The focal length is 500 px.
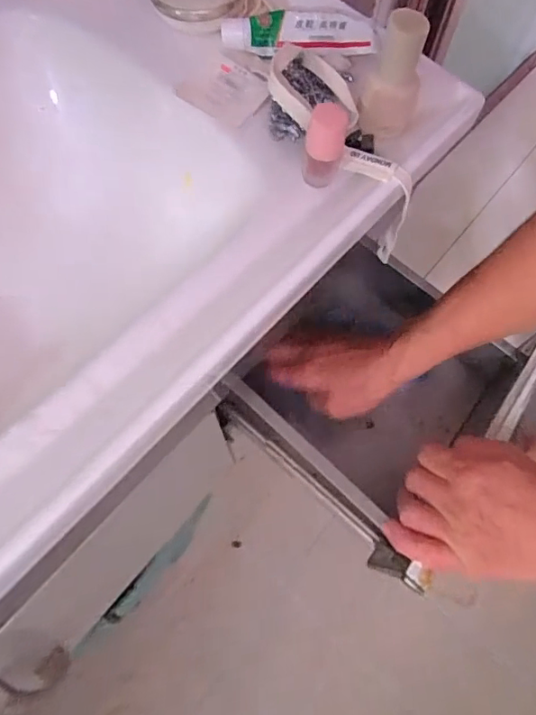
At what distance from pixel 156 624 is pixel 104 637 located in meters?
0.075

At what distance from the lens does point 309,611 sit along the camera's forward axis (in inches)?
40.28

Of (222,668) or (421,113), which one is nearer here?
(421,113)

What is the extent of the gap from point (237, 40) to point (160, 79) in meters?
0.067

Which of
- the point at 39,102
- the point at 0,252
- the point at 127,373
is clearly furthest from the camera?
the point at 0,252

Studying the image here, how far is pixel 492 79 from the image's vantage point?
4.035 ft

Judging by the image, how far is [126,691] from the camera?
0.990 metres

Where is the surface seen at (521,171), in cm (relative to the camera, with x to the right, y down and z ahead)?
(68.6, -50.5, 116.9)

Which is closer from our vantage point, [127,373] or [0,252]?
[127,373]

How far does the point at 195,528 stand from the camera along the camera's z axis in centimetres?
103.3

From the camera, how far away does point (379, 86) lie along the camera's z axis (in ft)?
0.999

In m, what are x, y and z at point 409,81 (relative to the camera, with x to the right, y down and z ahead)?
(0.097, -0.191, 0.300)

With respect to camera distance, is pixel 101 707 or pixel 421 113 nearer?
pixel 421 113

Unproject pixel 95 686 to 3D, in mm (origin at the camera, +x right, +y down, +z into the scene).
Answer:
(-231, 463, 979)

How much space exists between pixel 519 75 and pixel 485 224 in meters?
0.494

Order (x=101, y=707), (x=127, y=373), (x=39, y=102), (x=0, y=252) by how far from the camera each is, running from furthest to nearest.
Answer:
(x=101, y=707) > (x=0, y=252) > (x=39, y=102) > (x=127, y=373)

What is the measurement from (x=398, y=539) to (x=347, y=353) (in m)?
0.150

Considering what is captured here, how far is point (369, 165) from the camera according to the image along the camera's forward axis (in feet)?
1.046

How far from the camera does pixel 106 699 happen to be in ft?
3.228

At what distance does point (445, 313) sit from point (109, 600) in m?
0.808

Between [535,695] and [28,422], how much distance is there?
1017 mm

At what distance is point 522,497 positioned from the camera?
344 mm

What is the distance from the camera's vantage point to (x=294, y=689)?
39.48 inches
